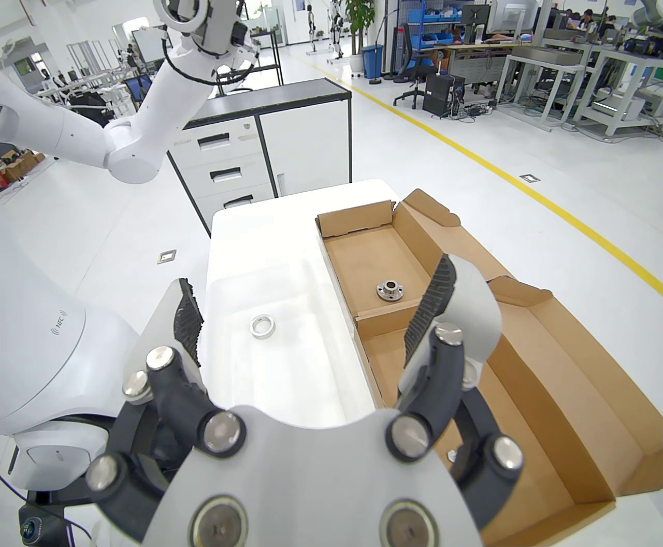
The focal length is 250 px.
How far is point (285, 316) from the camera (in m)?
0.518
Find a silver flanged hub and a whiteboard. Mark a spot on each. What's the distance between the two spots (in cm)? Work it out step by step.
Silver flanged hub: pixel (390, 291), depth ≈ 51.9 cm
Whiteboard: pixel (143, 40), depth ≈ 413.2 cm
Offset across the image ≈ 511.6 cm
Depth offset = 413.2 - 51.9 = 361.3 cm
Total distance = sqrt(offset across the image^2 + depth offset^2) = sqrt(511.6^2 + 361.3^2) = 626.3 cm
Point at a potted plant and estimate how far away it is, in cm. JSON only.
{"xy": [360, 12], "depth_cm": 435.2}
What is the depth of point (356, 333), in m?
0.437
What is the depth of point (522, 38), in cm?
294.9
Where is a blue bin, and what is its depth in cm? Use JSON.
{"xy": [371, 65], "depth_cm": 450.5}
